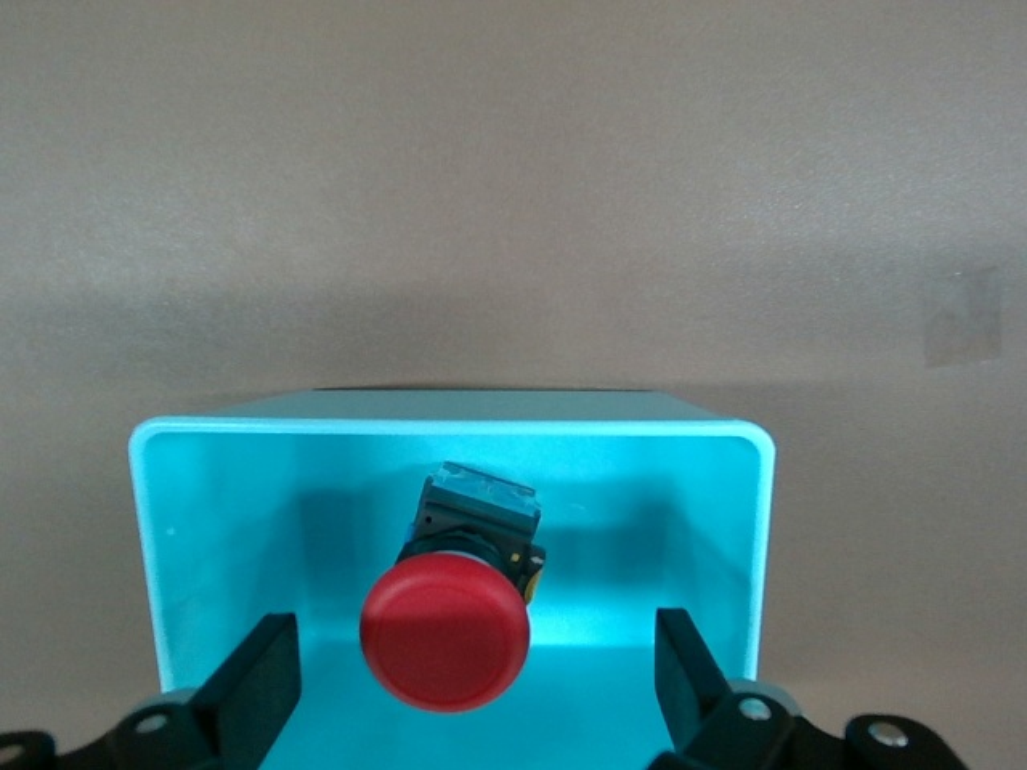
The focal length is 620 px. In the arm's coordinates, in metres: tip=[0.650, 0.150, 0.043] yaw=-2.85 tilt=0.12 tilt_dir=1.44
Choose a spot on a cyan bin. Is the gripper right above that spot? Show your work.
Cyan bin: at (177, 514)
Where the gripper would land: (479, 627)
Gap right in the image: about -0.070 m
Gap up in the image: about 0.037 m
Image right, in the arm's axes = (cos(yaw), sin(yaw)) = (cos(-2.85), sin(-2.85)) = (-0.958, -0.287)
Image up, in the arm's axes = (-sin(yaw), cos(yaw)) = (0.287, -0.958)
Move = gap right * image right + gap up * image up = -0.070 * (-0.958, -0.287) + 0.037 * (0.287, -0.958) = (0.078, -0.015) m
Target = tip + move = (0.650, 0.150) + (0.078, -0.015) = (0.728, 0.135) m
Distance to move = sqrt(0.078^2 + (-0.015)^2) = 0.079 m
Lined up (within 0.02 m)? 0.079 >= 0.02, so no
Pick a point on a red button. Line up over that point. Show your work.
Red button: at (446, 629)
Where the gripper would land: (479, 627)
Gap right in the image: about -0.004 m
Gap up in the image: about 0.016 m
Image right, in the arm's axes = (cos(yaw), sin(yaw)) = (cos(-2.85), sin(-2.85)) = (-0.958, -0.287)
Image up, in the arm's axes = (-sin(yaw), cos(yaw)) = (0.287, -0.958)
Move = gap right * image right + gap up * image up = -0.004 * (-0.958, -0.287) + 0.016 * (0.287, -0.958) = (0.008, -0.014) m
Target = tip + move = (0.650, 0.150) + (0.008, -0.014) = (0.658, 0.136) m
Distance to move = sqrt(0.008^2 + (-0.014)^2) = 0.016 m
Lined up before the move (within 0.02 m)? 0.016 < 0.02, so yes
